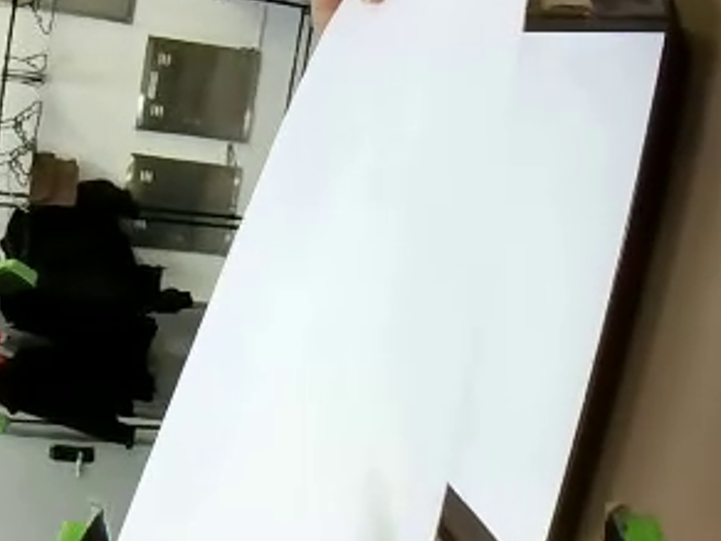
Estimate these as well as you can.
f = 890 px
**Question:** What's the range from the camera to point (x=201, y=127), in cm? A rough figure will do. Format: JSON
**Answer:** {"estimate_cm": 377}

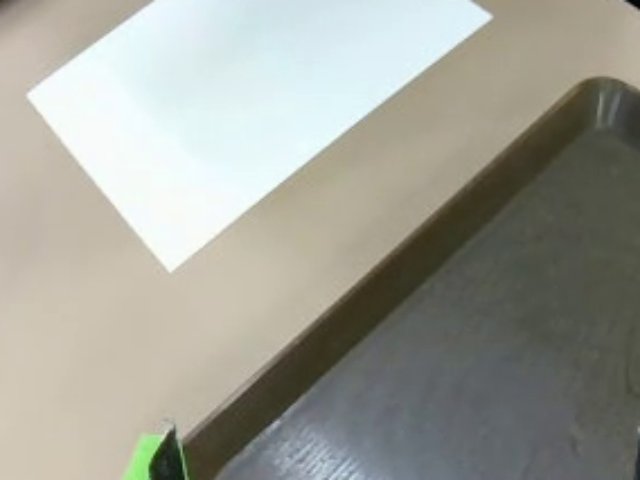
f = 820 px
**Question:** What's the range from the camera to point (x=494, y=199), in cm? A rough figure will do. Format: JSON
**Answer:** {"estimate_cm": 49}

